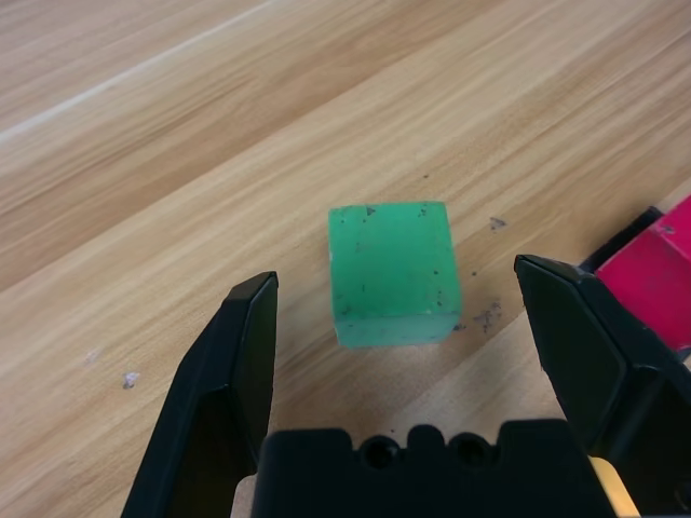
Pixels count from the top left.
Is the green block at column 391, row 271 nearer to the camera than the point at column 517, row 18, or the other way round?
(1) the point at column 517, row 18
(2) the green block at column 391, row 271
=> 2
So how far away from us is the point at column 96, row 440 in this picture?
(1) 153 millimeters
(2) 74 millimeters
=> 1
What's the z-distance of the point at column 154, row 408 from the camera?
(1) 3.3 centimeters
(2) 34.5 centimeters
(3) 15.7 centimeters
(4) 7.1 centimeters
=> 3
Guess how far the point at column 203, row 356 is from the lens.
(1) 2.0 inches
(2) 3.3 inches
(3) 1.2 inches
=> 2
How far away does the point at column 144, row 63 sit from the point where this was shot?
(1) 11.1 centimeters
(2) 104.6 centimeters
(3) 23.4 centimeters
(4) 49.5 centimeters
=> 3
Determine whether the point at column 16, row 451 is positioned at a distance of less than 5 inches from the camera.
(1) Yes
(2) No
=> 2
